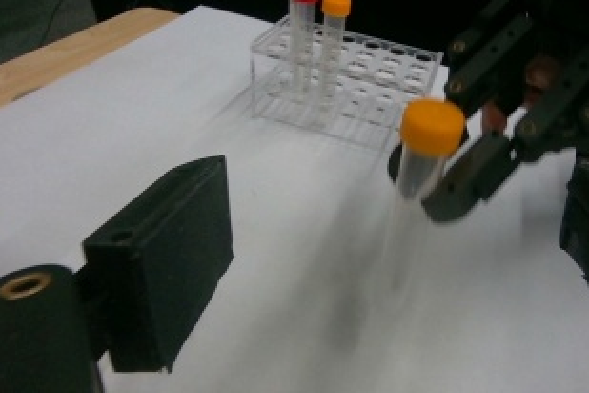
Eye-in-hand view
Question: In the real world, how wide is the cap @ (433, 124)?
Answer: Around 2.0 cm, I'd say.

